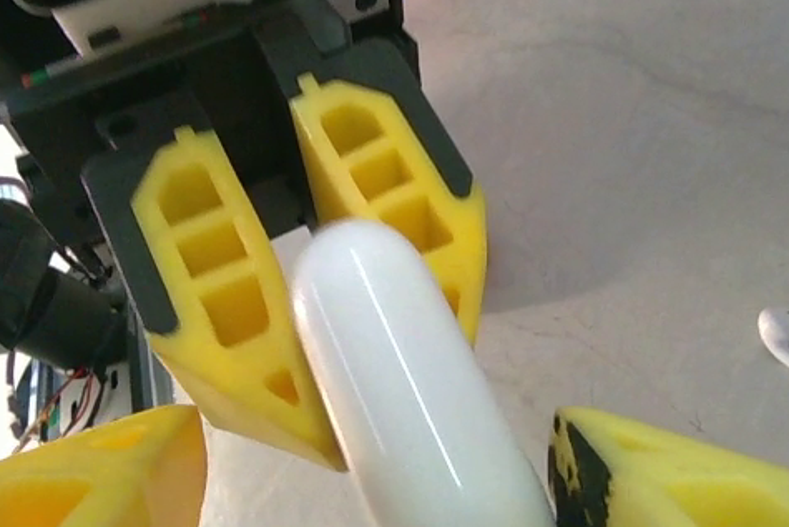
<question>is the gripper right of the white earbud at (783, 326)
[1] Yes
[2] No</question>
<answer>[2] No</answer>
<question>Find the depth of the white earbud at (783, 326).
[1] 14.1 centimetres
[2] 8.0 centimetres
[3] 4.5 centimetres
[4] 24.7 centimetres</question>
<answer>[4] 24.7 centimetres</answer>
